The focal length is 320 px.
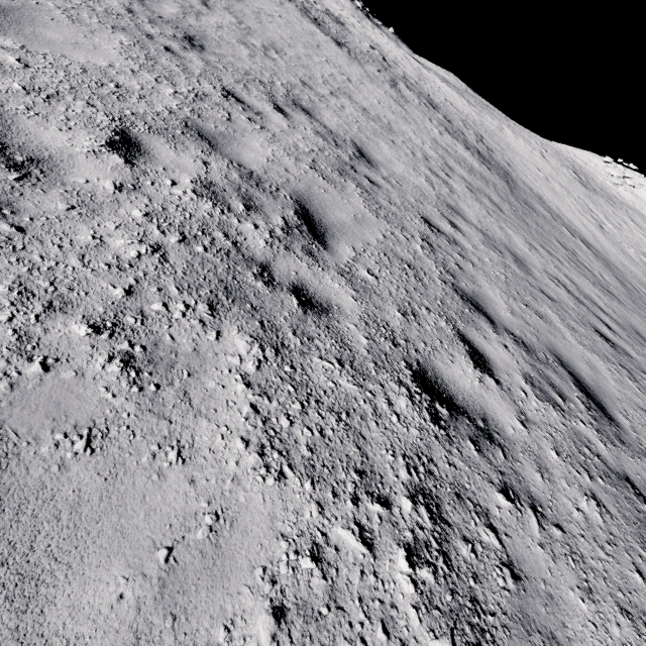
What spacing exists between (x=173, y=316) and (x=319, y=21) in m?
20.6

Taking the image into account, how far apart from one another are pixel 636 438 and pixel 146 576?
17.2 feet

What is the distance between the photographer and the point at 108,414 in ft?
4.94

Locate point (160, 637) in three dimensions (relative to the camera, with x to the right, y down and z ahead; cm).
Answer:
(-56, 109, 112)

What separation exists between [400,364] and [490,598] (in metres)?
1.55

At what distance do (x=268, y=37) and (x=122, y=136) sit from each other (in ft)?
32.4

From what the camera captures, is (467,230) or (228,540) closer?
(228,540)

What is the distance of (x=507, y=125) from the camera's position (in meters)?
30.6

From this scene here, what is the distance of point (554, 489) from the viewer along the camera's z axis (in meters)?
2.61

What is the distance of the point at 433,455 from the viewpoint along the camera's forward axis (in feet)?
7.39

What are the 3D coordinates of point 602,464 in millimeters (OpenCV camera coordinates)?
(2751, 1398, 3184)

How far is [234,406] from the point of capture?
182cm

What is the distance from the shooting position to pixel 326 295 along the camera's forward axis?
9.75ft

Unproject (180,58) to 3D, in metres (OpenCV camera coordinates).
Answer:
(-2.46, -4.56, 5.55)

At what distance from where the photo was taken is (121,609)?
1.12 m

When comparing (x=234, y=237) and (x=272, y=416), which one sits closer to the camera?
(x=272, y=416)

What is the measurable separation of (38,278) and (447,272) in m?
4.53

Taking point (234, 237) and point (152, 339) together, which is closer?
point (152, 339)

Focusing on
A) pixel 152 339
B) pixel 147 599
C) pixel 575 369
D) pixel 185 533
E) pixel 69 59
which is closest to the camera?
pixel 147 599

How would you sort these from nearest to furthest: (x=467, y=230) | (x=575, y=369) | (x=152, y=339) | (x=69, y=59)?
1. (x=152, y=339)
2. (x=69, y=59)
3. (x=575, y=369)
4. (x=467, y=230)

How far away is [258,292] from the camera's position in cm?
257

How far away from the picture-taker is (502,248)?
7.29 m

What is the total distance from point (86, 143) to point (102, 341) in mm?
2204
